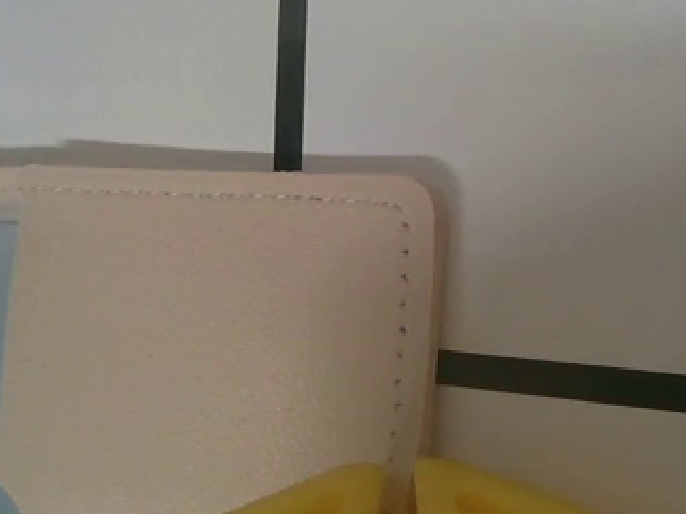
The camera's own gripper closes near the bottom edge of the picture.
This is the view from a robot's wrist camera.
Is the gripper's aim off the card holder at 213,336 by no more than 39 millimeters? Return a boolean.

true

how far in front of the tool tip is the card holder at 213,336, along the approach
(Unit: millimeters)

18 millimeters

